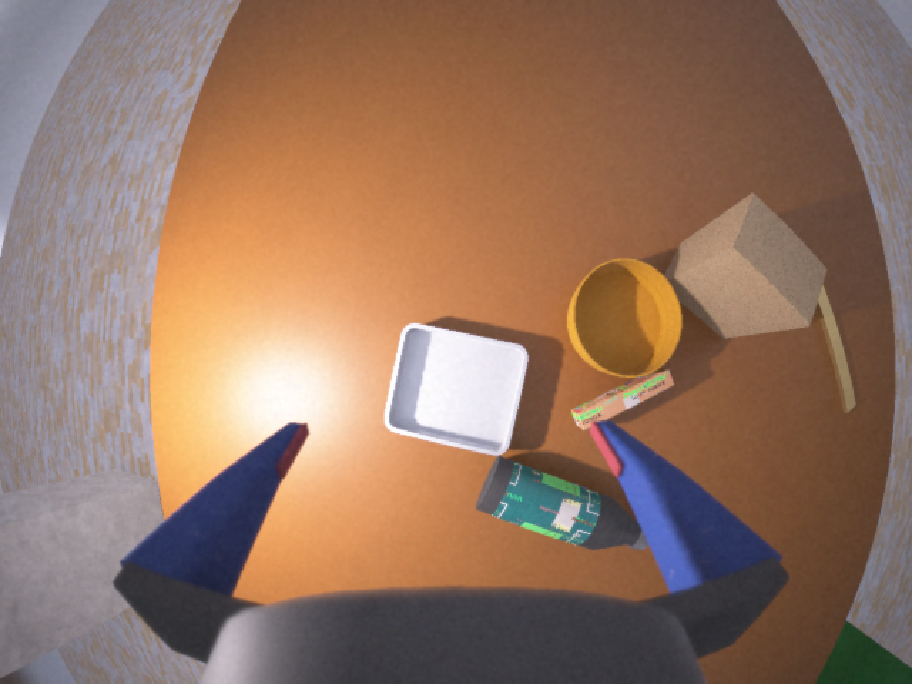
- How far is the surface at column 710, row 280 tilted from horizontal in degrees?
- Around 90°.
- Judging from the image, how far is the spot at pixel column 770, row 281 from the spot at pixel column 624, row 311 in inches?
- Around 6.2 inches.
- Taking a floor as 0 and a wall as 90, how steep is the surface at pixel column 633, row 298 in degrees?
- Around 0°.
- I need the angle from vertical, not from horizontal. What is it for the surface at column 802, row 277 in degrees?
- Around 90°.
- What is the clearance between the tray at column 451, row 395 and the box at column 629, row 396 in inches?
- Around 2.1 inches.
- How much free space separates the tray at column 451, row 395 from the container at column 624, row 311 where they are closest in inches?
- Around 1.8 inches.
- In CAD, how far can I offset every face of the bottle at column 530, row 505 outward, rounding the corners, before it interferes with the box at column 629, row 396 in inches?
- Around 2.0 inches.
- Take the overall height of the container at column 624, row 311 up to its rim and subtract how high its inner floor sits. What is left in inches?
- Around 1.6 inches.
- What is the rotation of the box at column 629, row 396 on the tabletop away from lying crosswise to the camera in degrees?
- Around 23°.
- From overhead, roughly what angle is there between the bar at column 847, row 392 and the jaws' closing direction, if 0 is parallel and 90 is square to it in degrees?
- Around 66°.
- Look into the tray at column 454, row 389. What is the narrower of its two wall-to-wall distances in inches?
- Around 3.9 inches.
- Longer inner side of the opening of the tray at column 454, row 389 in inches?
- Around 4.5 inches.
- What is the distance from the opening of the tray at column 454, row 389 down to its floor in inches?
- Around 0.8 inches.
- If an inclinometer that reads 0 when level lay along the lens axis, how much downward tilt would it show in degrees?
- Around 83°.
